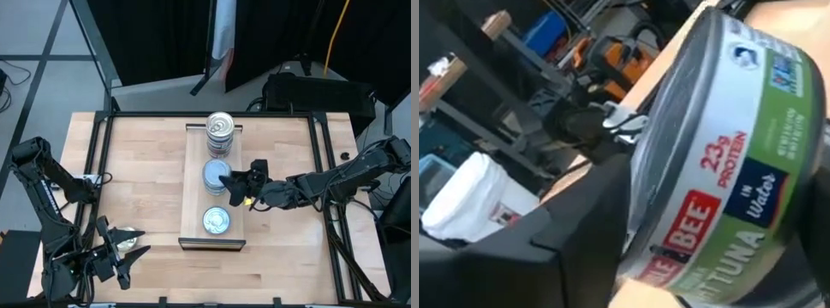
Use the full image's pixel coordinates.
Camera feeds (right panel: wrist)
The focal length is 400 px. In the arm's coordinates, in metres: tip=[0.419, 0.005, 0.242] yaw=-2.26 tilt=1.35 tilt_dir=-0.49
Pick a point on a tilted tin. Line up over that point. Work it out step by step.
Tilted tin: at (730, 163)
Where the gripper would land: (715, 171)
Offset right in the picture ~ 0.013 m
Offset up in the picture ~ -0.016 m (measured in the arm's xy plane; from this camera angle, the point appears above the landing spot)
Picture right, in the arm's axes = (cos(yaw), sin(yaw)) = (cos(-2.26), sin(-2.26)) = (-0.636, -0.772)
Picture up, in the arm's axes = (-sin(yaw), cos(yaw)) = (0.772, -0.636)
Move = offset right * picture right + offset up * picture up = 0.013 * (-0.636, -0.772) + (-0.016) * (0.772, -0.636) = (-0.021, 0.000) m
Goal = tip + move = (0.419, 0.005) + (-0.021, 0.000) = (0.398, 0.005) m
Distance to move = sqrt((-0.021)**2 + 0.000**2) = 0.021 m
Lined up to begin with (within 0.02 m)? 0.021 >= 0.02, so no
